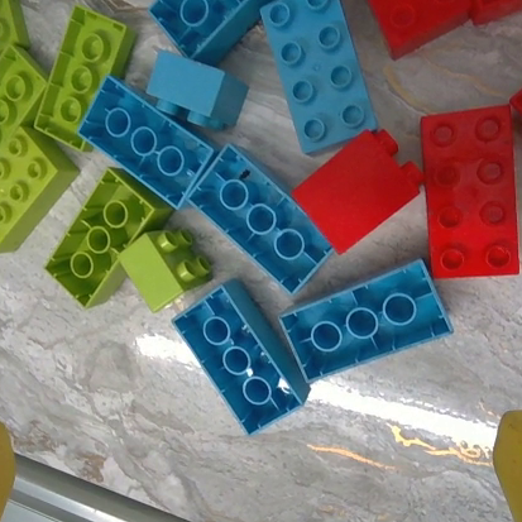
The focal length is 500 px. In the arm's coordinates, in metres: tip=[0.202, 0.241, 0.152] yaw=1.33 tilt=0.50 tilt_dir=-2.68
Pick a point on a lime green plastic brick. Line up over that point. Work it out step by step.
Lime green plastic brick: pixel (96, 44)
Spot straight below the gripper: (347, 317)
Offset right in the image: about -0.121 m
Offset up in the image: about 0.129 m
Image right, in the arm's axes = (cos(yaw), sin(yaw)) = (cos(1.33), sin(1.33)) = (0.238, 0.971)
Image up, in the arm's axes = (-sin(yaw), cos(yaw)) = (-0.971, 0.238)
Move = offset right * image right + offset up * image up = -0.121 * (0.238, 0.971) + 0.129 * (-0.971, 0.238) = (-0.154, -0.087) m
Goal = tip + move = (0.202, 0.241) + (-0.154, -0.087) = (0.048, 0.154) m
Length of the move = sqrt((-0.154)^2 + (-0.087)^2) = 0.177 m
Lined up to begin with (within 0.02 m)? 0.177 >= 0.02, so no
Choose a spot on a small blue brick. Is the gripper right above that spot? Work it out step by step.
Small blue brick: pixel (306, 25)
Spot straight below the gripper: (347, 317)
Offset right in the image: about -0.015 m
Offset up in the image: about 0.119 m
Image right, in the arm's axes = (cos(yaw), sin(yaw)) = (cos(1.33), sin(1.33)) = (0.238, 0.971)
Image up, in the arm's axes = (-sin(yaw), cos(yaw)) = (-0.971, 0.238)
Move = offset right * image right + offset up * image up = -0.015 * (0.238, 0.971) + 0.119 * (-0.971, 0.238) = (-0.119, 0.014) m
Goal = tip + move = (0.202, 0.241) + (-0.119, 0.014) = (0.083, 0.255) m
Length of the move = sqrt((-0.119)^2 + 0.014^2) = 0.120 m
Lined up (within 0.02 m)? 0.120 >= 0.02, so no
